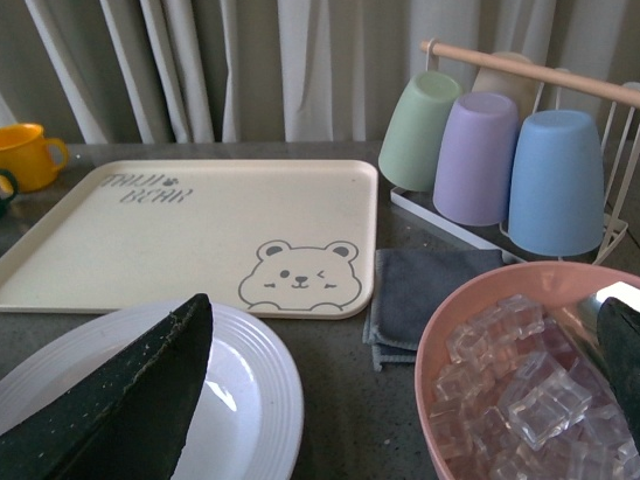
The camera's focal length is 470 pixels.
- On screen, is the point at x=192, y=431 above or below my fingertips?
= below
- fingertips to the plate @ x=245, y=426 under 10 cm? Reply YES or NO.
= NO
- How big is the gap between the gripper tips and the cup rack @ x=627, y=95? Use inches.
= 14.0
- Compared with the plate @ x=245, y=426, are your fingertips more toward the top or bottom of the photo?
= top
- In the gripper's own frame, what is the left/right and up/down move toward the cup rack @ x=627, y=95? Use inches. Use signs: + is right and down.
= (7.9, 1.5)
